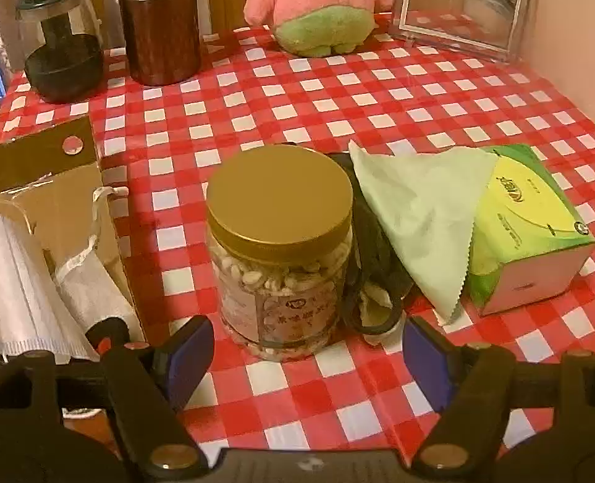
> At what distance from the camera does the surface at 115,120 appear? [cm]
About 56.1 centimetres.
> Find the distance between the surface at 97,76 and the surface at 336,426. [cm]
I'd say 56.9 centimetres.
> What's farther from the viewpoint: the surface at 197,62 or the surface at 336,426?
The surface at 197,62 is more distant.
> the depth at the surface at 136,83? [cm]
The camera is 62.3 centimetres from the surface at 136,83.
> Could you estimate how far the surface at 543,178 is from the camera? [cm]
Roughly 36.1 centimetres from the viewpoint.
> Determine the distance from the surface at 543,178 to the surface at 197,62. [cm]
About 49.9 centimetres.
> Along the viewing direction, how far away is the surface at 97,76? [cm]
60.0 centimetres or so.
